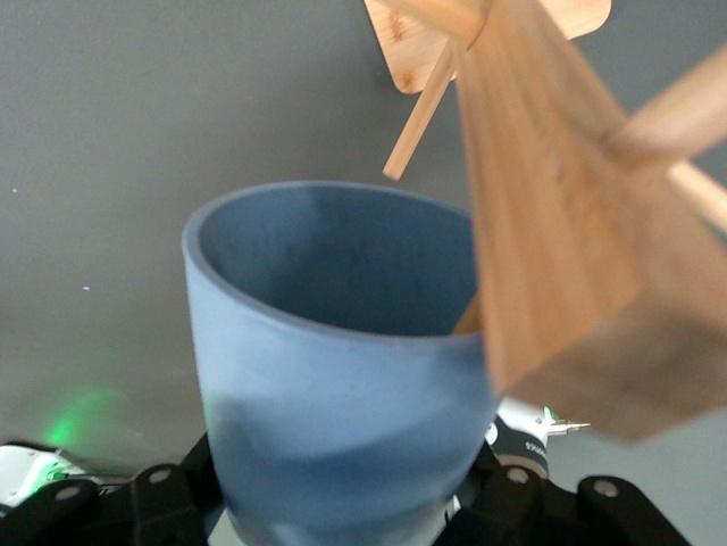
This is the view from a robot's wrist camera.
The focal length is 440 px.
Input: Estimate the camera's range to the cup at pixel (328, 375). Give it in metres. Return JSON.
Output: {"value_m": 0.07}
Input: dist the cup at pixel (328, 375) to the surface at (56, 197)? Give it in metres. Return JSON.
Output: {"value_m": 0.53}
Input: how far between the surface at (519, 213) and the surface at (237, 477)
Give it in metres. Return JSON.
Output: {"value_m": 0.08}
